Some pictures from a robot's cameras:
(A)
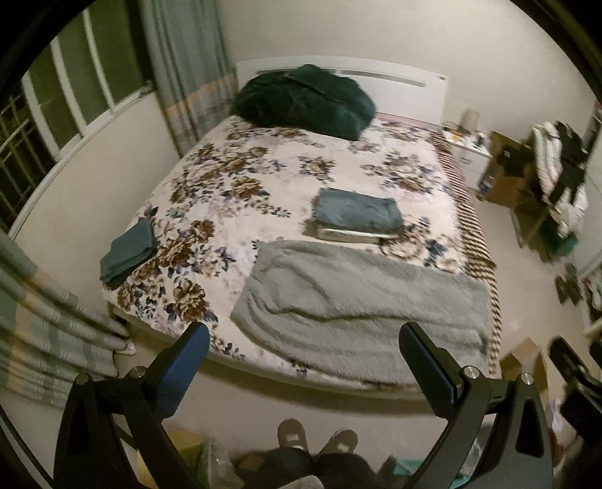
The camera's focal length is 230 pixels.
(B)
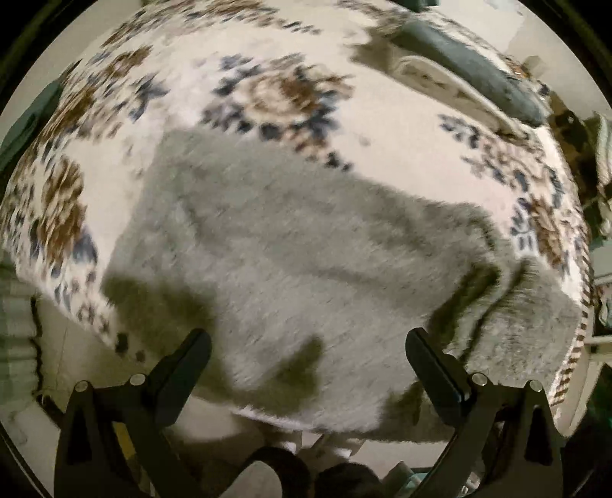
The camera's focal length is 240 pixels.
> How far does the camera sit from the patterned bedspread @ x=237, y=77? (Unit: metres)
0.223 m
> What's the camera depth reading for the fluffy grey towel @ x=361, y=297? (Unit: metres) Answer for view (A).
0.684 m
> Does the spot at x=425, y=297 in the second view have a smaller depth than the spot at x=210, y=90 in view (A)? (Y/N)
Y
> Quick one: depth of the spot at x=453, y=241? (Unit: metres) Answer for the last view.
0.175 m
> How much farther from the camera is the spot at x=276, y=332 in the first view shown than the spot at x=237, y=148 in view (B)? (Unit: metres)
0.462 m
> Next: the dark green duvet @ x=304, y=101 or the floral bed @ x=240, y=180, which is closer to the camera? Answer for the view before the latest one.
the floral bed
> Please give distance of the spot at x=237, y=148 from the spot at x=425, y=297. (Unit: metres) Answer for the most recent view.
0.208 m
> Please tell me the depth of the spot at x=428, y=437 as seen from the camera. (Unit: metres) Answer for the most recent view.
0.149 m
